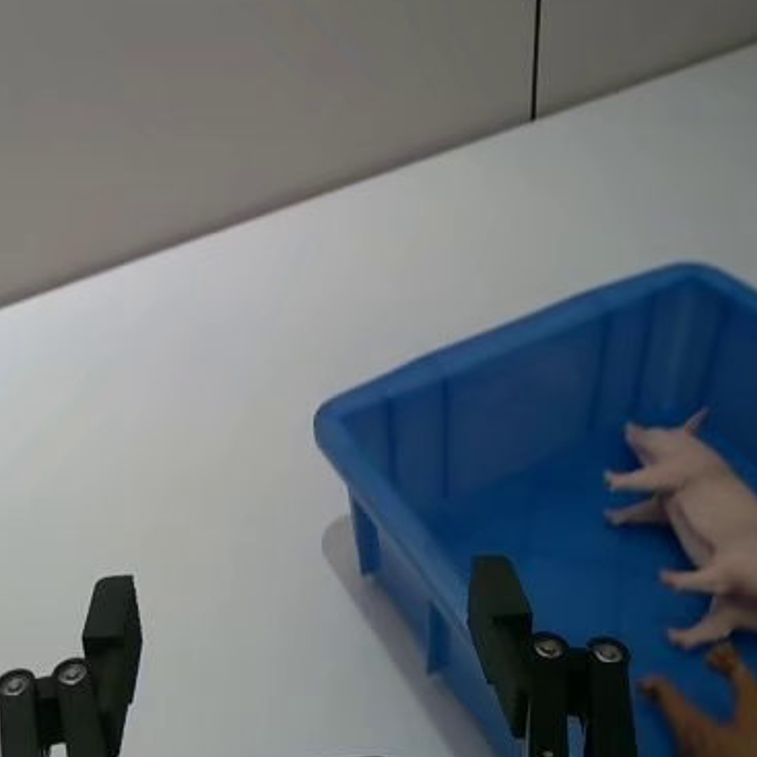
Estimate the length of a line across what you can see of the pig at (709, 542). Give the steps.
True span ≈ 8.0 cm
Endpoints: (649, 427), (756, 632)
Span in pixels = √((756 - 649)² + (632 - 427)²) = 231 px
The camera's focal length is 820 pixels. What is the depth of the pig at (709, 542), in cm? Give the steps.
Depth = focal length × true span / span in pixels = 820 × 8.0 / 231 = 28.4 cm
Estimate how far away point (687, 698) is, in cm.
24.7
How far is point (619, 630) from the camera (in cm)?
26.9
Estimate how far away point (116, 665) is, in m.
0.162
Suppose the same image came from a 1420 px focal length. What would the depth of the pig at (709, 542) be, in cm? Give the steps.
Depth = focal length × true span / span in pixels = 1420 × 8.0 / 231 = 49.2 cm
